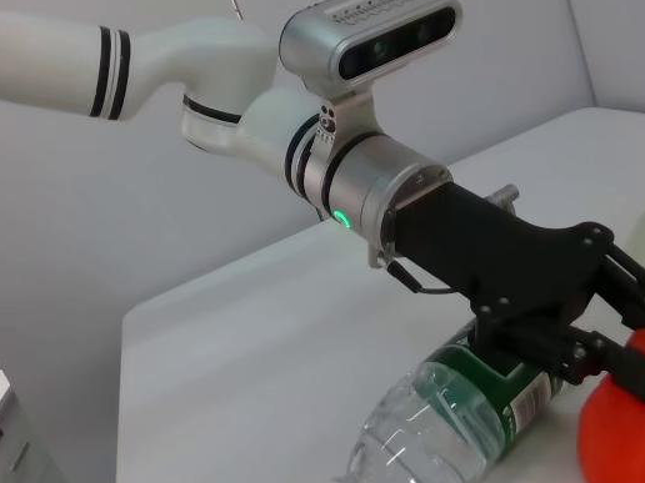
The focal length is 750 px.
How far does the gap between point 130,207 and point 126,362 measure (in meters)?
0.20

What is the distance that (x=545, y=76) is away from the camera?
898mm

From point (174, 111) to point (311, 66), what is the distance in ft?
1.56

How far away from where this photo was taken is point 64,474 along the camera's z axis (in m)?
0.87

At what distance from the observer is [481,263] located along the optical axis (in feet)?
1.16

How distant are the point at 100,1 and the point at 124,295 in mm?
310

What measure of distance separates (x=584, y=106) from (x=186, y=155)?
477 mm

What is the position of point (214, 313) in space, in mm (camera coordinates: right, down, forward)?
(-104, 70, 724)

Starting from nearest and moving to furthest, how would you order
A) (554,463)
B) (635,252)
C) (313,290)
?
(554,463) < (635,252) < (313,290)

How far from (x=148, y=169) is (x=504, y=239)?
538 millimetres

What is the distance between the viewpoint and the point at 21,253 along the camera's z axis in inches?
31.30

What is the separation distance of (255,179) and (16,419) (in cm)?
77.5

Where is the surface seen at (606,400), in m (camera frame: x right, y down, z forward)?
(0.124, 0.069, 0.338)

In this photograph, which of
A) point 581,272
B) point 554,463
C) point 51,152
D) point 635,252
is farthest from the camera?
point 51,152

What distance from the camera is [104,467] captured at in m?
0.87

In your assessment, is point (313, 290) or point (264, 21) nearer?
point (313, 290)

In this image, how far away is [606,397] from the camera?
338 millimetres

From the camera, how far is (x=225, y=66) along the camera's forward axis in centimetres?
49.5

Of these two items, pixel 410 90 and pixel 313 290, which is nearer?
pixel 313 290

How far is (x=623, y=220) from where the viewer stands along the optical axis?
60.6 centimetres

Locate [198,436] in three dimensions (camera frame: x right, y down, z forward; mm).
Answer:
(-87, 136, 528)

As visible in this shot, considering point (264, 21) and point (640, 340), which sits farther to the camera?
point (264, 21)

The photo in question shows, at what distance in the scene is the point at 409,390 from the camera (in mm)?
383
